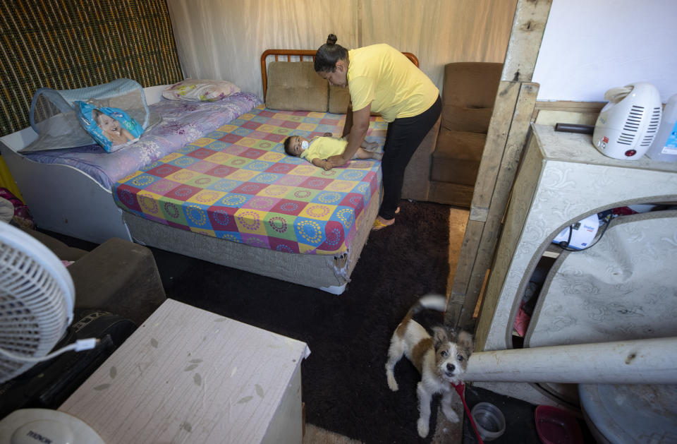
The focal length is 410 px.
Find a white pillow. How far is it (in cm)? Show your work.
Pixel: (200, 90)
Endpoints: (162, 92), (239, 88)
Size in the image = √((239 − 162)² + (92 − 88)²) = 77 px
Physical size ≈ 63.5 cm
Depth = focal length × physical size / size in the image = 410 × 63.5 / 77 = 338.1 cm
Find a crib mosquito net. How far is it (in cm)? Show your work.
Pixel: (65, 116)
Endpoints: (30, 125), (144, 95)
Size in the image = √((144 − 30)² + (125 − 95)²) = 118 px
Physical size ≈ 70.3 cm
Depth = focal length × physical size / size in the image = 410 × 70.3 / 118 = 244.3 cm
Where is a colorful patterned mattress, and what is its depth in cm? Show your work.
Pixel: (259, 186)
Endpoints: (115, 188), (379, 183)
Size in the image = √((379 − 115)² + (188 − 183)²) = 264 px
Physical size ≈ 139.9 cm
Depth = focal length × physical size / size in the image = 410 × 139.9 / 264 = 217.3 cm
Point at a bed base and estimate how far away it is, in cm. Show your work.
Pixel: (261, 258)
Endpoints: (134, 239), (356, 262)
Size in the image = √((356 − 134)² + (262 − 239)²) = 223 px
Physical size ≈ 115.1 cm
Depth = focal length × physical size / size in the image = 410 × 115.1 / 223 = 211.6 cm
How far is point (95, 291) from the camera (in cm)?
139.1
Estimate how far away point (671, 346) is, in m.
1.185
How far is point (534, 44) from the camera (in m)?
1.414
